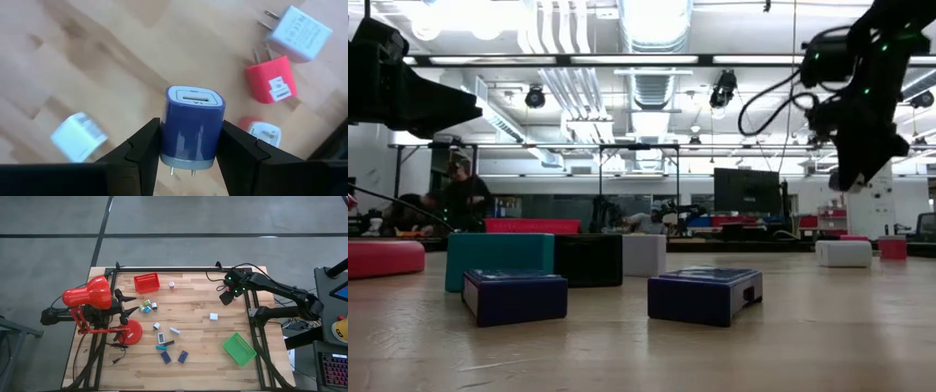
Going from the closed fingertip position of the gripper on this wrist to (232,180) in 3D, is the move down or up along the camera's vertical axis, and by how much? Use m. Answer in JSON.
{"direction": "down", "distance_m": 0.018}

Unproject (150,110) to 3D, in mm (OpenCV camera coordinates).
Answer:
(-26, 16, 209)

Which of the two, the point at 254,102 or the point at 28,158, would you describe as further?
the point at 28,158

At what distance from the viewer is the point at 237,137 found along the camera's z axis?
0.076 m

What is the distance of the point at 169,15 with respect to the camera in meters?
0.198

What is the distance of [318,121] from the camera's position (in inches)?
7.67

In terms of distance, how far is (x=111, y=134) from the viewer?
0.215 meters

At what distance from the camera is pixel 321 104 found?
0.193 m

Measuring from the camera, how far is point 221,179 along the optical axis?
20.9 centimetres

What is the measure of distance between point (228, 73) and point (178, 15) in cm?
8.5

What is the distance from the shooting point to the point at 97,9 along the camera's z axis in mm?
204

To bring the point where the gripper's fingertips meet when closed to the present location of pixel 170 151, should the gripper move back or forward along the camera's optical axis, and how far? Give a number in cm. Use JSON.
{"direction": "back", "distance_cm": 2.4}

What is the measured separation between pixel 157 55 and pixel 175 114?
135 mm

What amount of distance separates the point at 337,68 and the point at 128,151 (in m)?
0.235

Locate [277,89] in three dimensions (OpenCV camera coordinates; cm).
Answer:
(9.7, -0.7, 16.4)

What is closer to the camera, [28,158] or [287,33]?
[287,33]

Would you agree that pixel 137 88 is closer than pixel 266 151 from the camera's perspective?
No

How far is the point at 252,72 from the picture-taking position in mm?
174

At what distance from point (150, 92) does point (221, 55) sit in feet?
0.297

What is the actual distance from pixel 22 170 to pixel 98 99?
18.8cm

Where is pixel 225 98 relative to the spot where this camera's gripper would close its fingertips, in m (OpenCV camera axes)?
(0.050, -0.017, 0.092)

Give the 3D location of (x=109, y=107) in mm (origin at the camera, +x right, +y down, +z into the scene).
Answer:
(-76, 13, 212)

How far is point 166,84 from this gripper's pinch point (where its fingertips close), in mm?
103

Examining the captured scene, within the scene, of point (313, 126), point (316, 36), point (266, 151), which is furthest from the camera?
point (313, 126)

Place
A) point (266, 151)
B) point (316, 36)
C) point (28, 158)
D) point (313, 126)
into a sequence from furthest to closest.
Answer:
point (28, 158)
point (313, 126)
point (316, 36)
point (266, 151)

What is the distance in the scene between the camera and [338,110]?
0.631ft

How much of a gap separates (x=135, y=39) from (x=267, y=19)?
147mm
